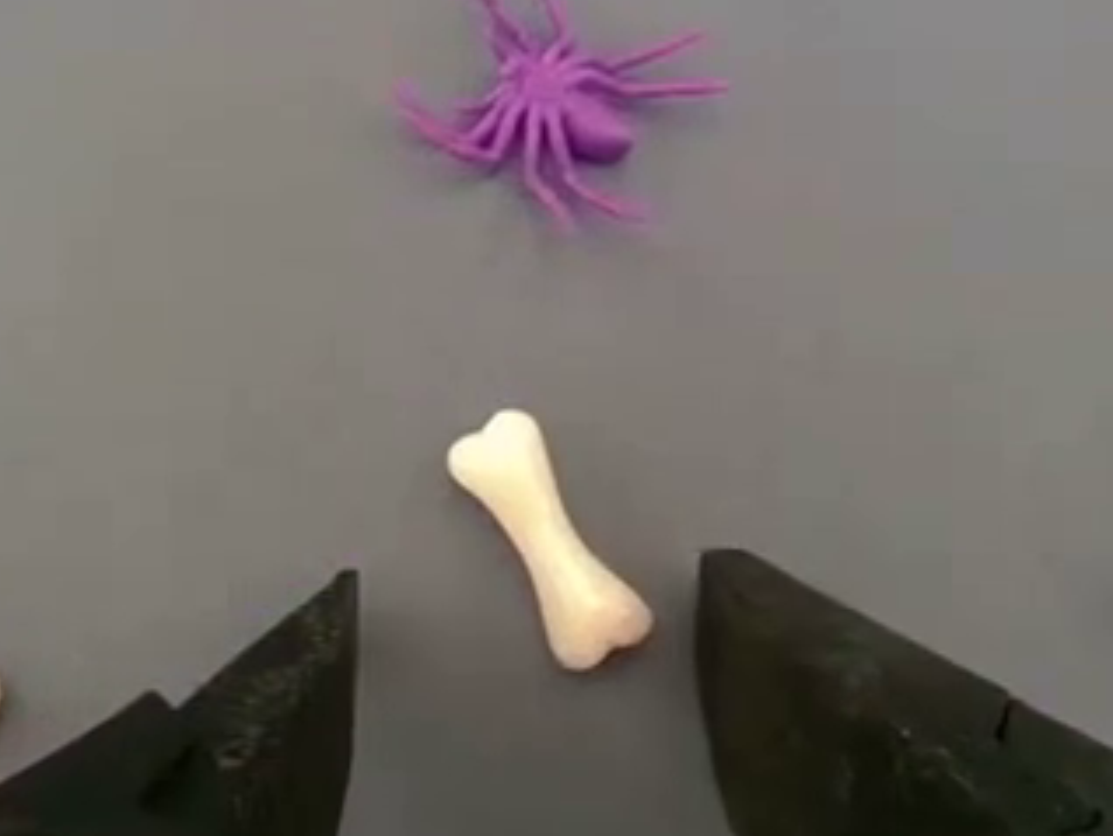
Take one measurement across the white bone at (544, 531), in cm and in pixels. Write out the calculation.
Physical size ≈ 2.5 cm
Edge pixels: (483, 423), (612, 652)
Apparent size = √((612 - 483)² + (652 - 423)²) = 263 px
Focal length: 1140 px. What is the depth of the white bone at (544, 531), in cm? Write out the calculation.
Distance from the camera = focal length × physical size / apparent size = 1140 × 2.5 / 263 = 10.8 cm
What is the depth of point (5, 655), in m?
0.107
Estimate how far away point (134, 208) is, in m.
0.122
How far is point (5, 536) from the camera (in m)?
0.111
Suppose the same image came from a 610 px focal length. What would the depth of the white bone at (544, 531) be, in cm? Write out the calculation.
Distance from the camera = focal length × physical size / apparent size = 610 × 2.5 / 263 = 5.8 cm
